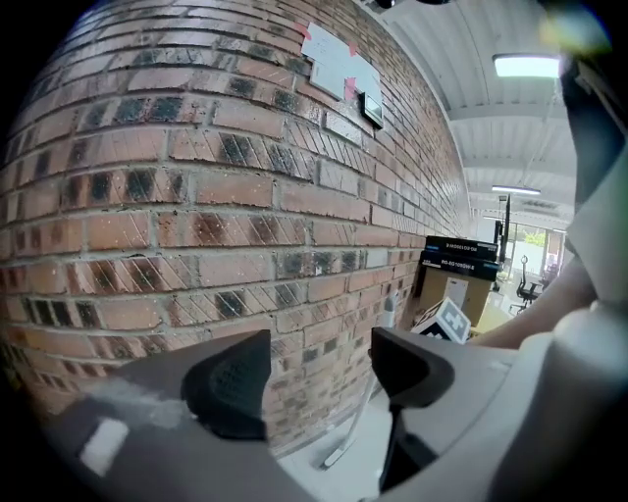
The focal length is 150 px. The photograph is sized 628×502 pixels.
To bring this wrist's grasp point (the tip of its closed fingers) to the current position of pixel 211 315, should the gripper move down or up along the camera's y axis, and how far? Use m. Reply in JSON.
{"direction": "down", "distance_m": 0.040}

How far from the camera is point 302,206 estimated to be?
0.256 meters

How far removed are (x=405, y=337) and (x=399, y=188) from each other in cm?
51.6

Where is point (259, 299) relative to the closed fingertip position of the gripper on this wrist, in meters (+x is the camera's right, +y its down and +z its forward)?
(-0.112, 0.022, 0.129)

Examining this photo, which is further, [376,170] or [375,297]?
[375,297]

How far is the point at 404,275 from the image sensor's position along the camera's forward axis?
0.583m

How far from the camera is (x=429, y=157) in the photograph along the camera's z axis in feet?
1.988

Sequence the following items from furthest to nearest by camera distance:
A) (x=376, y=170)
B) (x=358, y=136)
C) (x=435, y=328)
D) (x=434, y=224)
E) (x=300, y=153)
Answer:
(x=434, y=224), (x=376, y=170), (x=358, y=136), (x=300, y=153), (x=435, y=328)

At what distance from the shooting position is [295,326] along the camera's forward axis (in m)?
0.294

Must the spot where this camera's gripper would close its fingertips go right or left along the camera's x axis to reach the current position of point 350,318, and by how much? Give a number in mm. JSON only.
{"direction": "right", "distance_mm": 79}

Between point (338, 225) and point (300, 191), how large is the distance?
108 millimetres

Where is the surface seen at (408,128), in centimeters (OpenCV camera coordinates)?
(36.2, -52.3, 44.3)

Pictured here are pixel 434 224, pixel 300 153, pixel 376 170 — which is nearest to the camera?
pixel 300 153

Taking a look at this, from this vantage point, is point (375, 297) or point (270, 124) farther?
point (375, 297)

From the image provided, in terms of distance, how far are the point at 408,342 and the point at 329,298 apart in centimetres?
28.4

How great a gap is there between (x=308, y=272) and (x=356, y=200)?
0.657 ft

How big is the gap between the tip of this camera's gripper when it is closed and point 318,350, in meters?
0.310

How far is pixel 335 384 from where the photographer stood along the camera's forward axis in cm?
44.4

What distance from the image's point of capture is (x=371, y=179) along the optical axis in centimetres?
35.1

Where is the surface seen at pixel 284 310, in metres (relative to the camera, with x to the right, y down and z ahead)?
(-0.070, 0.105, 0.272)

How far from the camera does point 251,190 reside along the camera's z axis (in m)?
0.201

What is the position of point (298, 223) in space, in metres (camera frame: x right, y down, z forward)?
(-0.038, -0.059, 0.258)

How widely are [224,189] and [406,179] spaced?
569 millimetres

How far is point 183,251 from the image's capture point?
0.161 meters

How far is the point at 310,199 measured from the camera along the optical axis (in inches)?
10.33

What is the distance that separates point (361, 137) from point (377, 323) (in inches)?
23.59
